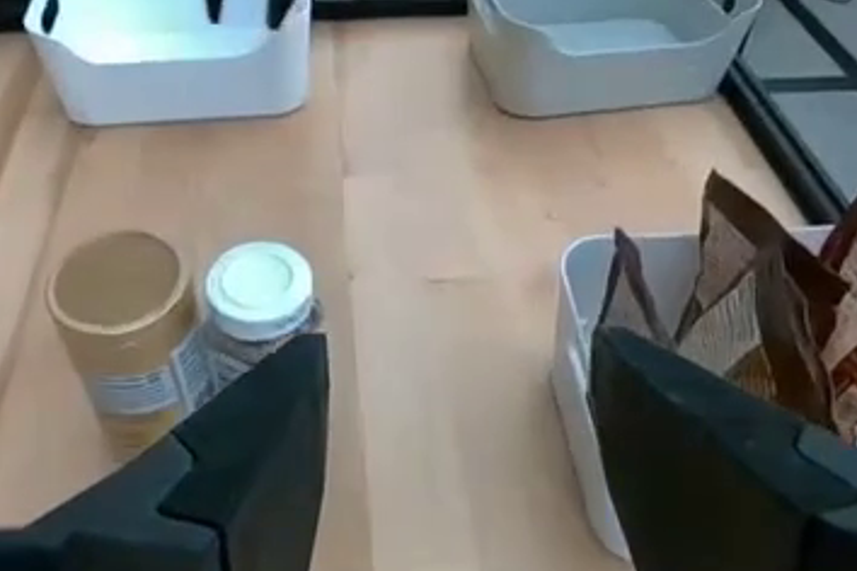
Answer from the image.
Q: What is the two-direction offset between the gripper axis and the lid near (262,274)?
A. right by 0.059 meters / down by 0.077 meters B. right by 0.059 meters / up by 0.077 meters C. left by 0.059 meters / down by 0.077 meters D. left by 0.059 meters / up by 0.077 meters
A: C
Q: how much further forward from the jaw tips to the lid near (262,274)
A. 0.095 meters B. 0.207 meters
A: B
